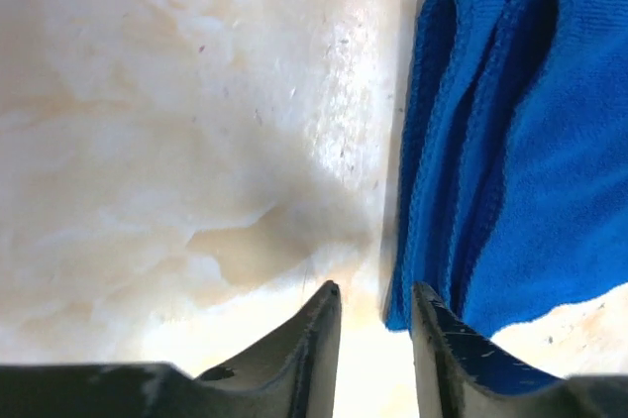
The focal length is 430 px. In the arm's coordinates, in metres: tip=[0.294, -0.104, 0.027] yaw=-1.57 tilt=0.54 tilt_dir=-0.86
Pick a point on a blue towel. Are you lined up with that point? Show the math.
Blue towel: pixel (594, 153)
Where the gripper would land: (356, 267)
Offset right in the picture ~ 0.106 m
Offset up in the picture ~ 0.033 m
Picture right, in the arm's axes = (cos(yaw), sin(yaw)) = (cos(-1.57), sin(-1.57)) = (0.001, -1.000)
Picture up, in the arm's axes = (-sin(yaw), cos(yaw)) = (1.000, 0.001)
Move = offset right * picture right + offset up * picture up = 0.106 * (0.001, -1.000) + 0.033 * (1.000, 0.001) = (0.033, -0.106) m
New position = tip + move = (0.294, -0.104) + (0.033, -0.106) = (0.327, -0.210) m
Distance to move = sqrt(0.033**2 + (-0.106)**2) = 0.111 m
Lined up (within 0.02 m)? 0.111 >= 0.02, so no
